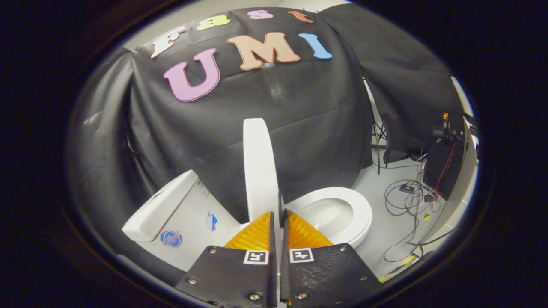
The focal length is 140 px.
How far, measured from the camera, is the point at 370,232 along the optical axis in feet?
1.881

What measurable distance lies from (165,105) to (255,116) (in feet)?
1.752

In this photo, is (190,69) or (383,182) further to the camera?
(383,182)

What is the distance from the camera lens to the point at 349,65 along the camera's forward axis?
0.685 metres

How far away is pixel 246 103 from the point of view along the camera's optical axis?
0.642 meters

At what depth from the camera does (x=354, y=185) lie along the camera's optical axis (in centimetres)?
105.1

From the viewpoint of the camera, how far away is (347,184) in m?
0.975

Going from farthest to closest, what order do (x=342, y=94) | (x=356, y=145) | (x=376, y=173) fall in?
1. (x=376, y=173)
2. (x=356, y=145)
3. (x=342, y=94)

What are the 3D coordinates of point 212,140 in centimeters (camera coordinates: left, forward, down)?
(32.6, 65.2, -11.1)

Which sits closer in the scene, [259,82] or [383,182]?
[259,82]

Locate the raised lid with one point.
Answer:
(259,167)

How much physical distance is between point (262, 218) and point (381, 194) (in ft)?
3.490

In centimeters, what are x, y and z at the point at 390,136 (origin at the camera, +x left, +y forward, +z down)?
(-102.6, 95.7, -24.4)

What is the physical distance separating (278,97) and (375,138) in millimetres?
1180

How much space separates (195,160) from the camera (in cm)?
65.5

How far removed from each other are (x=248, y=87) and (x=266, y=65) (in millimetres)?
186

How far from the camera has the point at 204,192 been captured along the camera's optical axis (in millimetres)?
409

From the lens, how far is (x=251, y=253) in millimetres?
64
